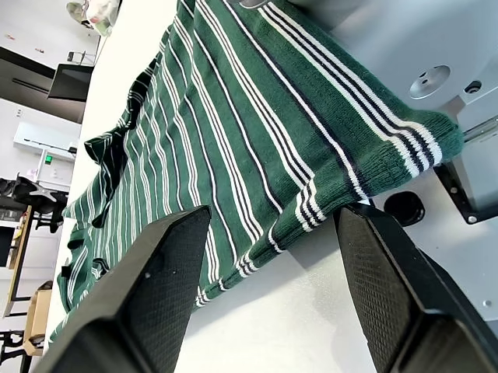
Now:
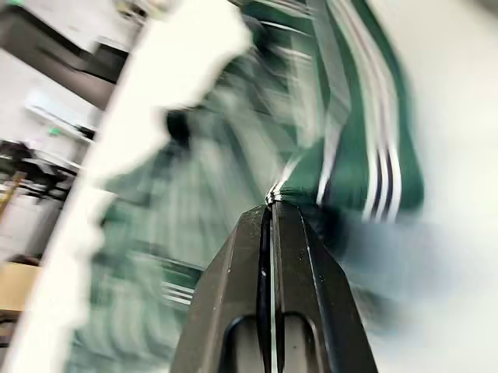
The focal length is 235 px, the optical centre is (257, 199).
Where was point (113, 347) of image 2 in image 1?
hidden
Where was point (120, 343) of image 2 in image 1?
hidden
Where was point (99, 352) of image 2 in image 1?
hidden
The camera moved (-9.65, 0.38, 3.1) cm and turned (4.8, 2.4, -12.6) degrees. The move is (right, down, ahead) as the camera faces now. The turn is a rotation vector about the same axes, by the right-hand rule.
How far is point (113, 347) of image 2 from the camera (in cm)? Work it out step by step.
Match in image 1: hidden, so can't triangulate
Depth by eye ≈ 21.0 cm
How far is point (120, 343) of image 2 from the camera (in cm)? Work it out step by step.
Match in image 1: hidden, so can't triangulate
Depth by eye ≈ 20.5 cm
